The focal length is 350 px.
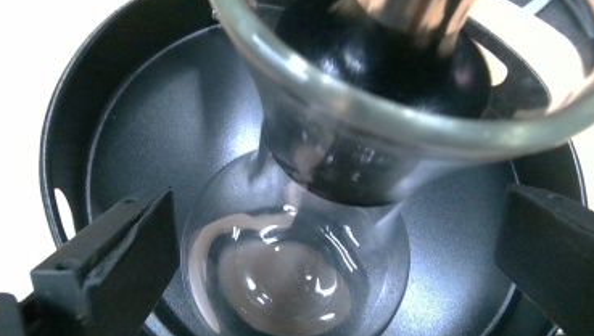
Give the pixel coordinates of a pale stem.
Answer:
[409,4]

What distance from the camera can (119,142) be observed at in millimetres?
188

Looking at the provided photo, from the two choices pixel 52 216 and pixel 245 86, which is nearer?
pixel 52 216

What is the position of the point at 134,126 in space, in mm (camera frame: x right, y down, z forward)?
(-89, -23, 194)

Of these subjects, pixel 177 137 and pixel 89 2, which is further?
pixel 89 2

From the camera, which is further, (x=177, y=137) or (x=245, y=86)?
(x=245, y=86)

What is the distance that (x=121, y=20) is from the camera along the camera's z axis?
184 mm

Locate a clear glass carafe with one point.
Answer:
[301, 278]

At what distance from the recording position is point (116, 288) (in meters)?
0.064

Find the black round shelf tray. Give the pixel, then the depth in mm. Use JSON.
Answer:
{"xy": [124, 126], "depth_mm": 193}

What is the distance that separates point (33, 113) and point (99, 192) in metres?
0.066

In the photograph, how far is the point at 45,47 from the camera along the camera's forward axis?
0.217 metres

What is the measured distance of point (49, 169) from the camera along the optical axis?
135 millimetres

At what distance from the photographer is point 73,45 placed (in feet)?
0.726

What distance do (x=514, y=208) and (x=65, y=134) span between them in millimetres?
172

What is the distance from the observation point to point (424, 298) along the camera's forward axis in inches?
6.56

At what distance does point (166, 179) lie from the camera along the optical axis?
18.3cm

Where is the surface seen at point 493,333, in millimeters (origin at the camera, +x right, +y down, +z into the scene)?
(92, 77, 159)

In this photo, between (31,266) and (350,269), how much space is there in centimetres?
14.1
